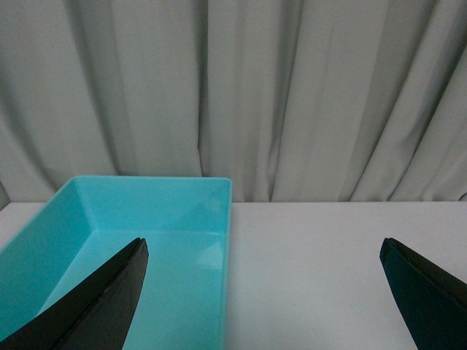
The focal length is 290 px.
the turquoise bin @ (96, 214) left/right from fingers	Left 22.9 centimeters.
axial distance tip to the turquoise bin	29.9 centimeters.
